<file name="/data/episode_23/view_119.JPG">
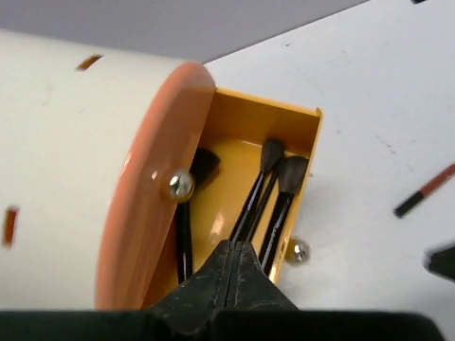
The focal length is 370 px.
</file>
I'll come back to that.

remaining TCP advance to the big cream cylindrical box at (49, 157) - 6.9 centimeters.
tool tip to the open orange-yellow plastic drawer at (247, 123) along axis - 19.4 centimeters.
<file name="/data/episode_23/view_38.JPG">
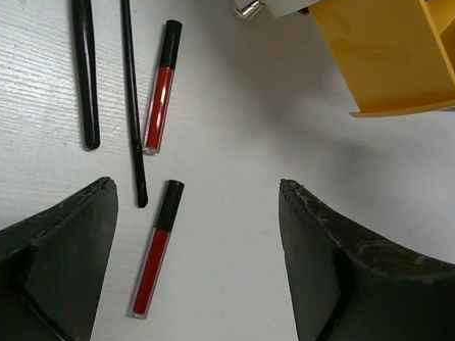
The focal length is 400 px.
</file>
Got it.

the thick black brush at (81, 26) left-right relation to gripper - Left.
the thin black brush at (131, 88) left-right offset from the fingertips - Left 5.4 centimeters.
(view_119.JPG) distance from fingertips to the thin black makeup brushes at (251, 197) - 20.0 centimeters.
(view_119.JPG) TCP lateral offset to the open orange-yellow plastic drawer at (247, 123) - Right 0.2 centimeters.
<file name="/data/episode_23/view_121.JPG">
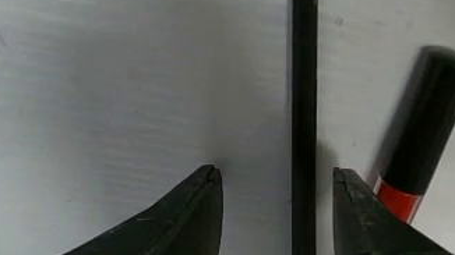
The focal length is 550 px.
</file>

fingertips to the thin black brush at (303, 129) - 1.6 centimeters.
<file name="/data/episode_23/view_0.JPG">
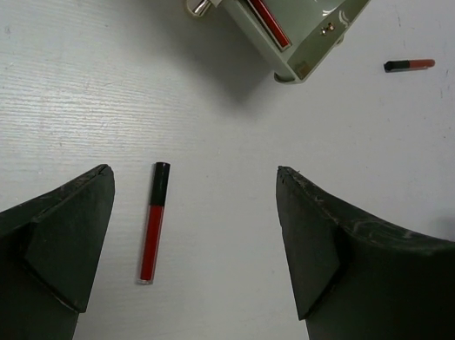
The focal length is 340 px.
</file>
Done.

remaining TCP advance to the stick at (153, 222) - 4.6 centimeters.
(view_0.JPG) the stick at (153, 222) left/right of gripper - Left.
